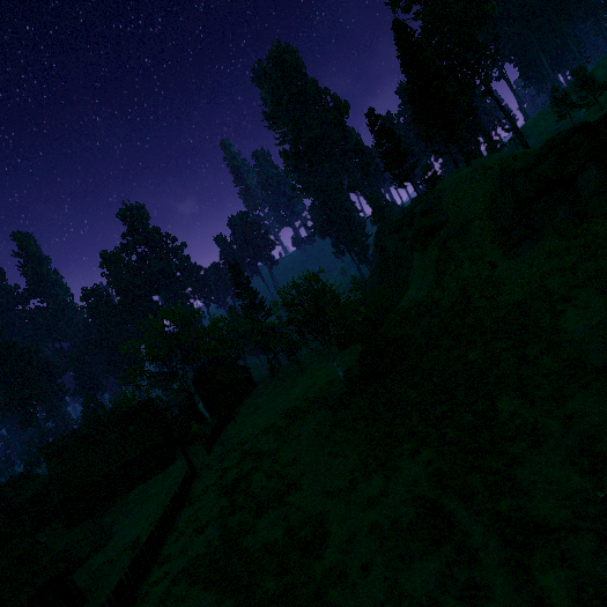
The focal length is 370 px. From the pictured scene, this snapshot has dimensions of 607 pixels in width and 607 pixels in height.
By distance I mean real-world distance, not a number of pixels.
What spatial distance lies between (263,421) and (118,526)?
17.1 meters

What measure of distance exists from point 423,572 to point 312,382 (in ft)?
103

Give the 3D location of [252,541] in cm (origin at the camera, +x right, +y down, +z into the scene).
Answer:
(-266, 1254, 2028)

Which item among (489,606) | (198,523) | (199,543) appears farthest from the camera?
(198,523)

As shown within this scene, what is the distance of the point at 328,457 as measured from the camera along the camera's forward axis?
78.3ft

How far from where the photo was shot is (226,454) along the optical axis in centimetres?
3512

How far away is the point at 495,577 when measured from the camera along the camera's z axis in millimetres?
11022

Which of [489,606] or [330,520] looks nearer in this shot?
[489,606]

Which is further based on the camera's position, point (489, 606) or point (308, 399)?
point (308, 399)

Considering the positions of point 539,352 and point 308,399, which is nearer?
point 539,352

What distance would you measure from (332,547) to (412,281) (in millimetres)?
32490

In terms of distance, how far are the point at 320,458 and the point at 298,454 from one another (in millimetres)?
2460

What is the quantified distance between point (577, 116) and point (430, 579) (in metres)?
83.0

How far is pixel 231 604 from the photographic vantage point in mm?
16537

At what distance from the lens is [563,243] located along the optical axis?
23463 mm

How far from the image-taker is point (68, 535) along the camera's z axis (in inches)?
1604

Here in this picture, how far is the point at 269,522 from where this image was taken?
21.0 m

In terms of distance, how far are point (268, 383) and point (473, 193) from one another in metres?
43.9

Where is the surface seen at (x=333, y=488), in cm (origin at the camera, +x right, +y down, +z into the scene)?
(167, 1009, 2078)

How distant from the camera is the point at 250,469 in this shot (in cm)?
2848

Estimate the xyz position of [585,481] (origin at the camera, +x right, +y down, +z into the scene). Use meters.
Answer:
(9.03, 5.66, 11.93)

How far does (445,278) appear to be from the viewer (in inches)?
1331

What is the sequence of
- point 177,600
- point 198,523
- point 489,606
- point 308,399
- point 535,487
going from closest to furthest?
1. point 489,606
2. point 535,487
3. point 177,600
4. point 198,523
5. point 308,399
